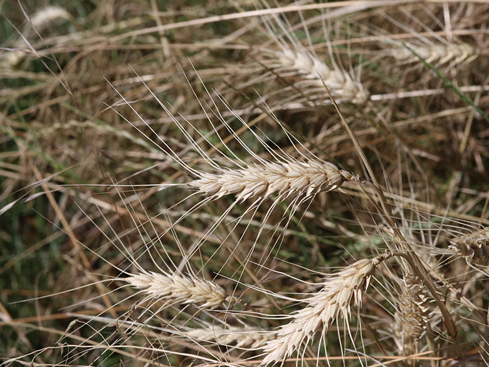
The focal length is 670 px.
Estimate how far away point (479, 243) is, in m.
0.342
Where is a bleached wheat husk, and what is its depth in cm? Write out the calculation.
Location: (273, 179)
Edges: (188, 184), (357, 177)
Apparent span = √((357 - 188)² + (184 - 177)²) = 169 px
True span ≈ 8.4 cm
Depth = focal length · true span / apparent span = 670 · 8.4 / 169 = 33.3 cm
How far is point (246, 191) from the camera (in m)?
0.332
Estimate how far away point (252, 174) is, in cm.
33.7
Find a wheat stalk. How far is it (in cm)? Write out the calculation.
Location: (323, 308)
Edges: (261, 364), (389, 254)
Apparent span = √((389 - 261)² + (364 - 254)²) = 169 px
True span ≈ 8.4 cm
Depth = focal length · true span / apparent span = 670 · 8.4 / 169 = 33.3 cm
